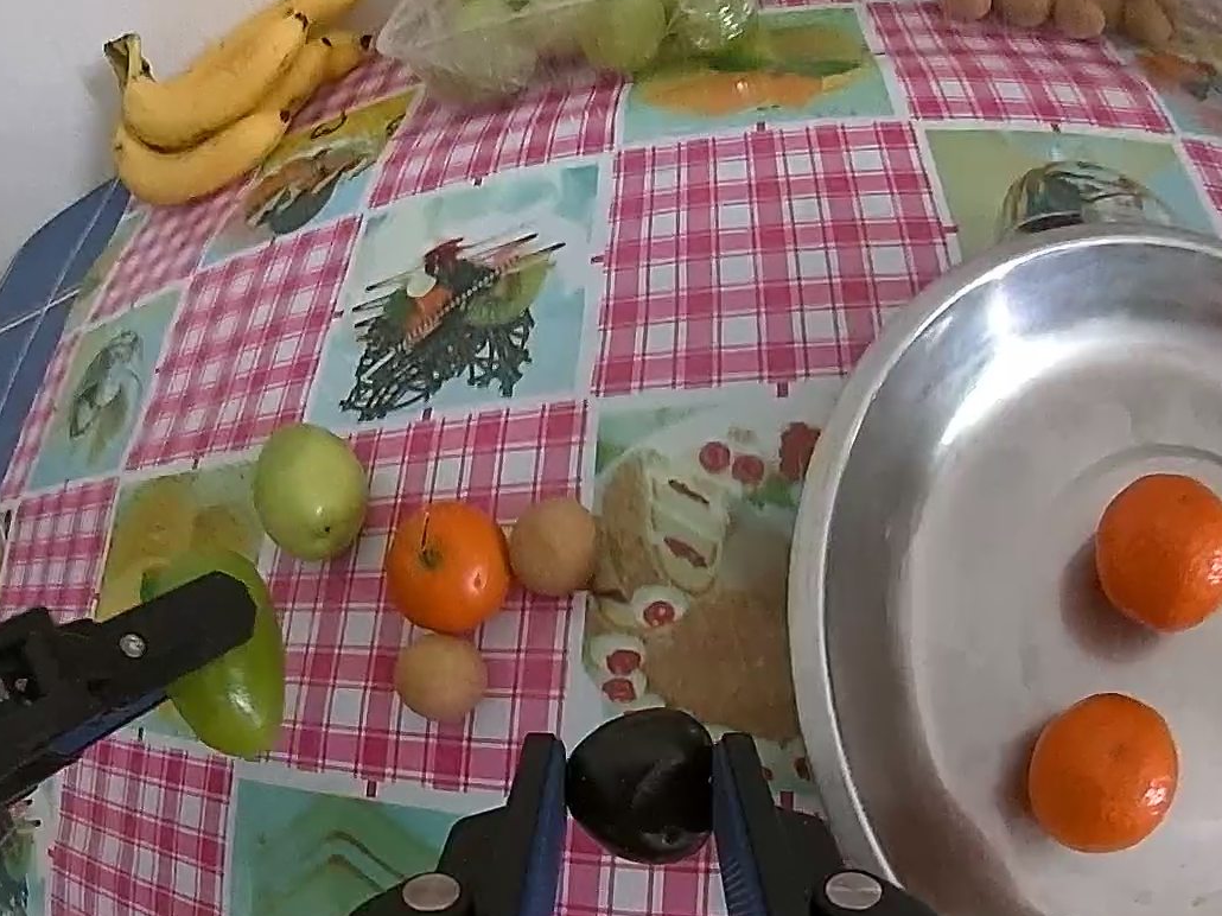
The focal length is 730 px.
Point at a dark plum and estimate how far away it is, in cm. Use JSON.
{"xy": [641, 783], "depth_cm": 12.1}
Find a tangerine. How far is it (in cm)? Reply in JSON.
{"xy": [1168, 553], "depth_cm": 13.6}
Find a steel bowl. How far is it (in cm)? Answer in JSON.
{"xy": [872, 490], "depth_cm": 17.7}
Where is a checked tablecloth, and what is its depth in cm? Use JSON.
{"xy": [730, 229], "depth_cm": 24.2}
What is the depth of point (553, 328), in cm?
24.8
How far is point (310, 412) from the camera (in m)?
0.270
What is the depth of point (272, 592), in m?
0.245
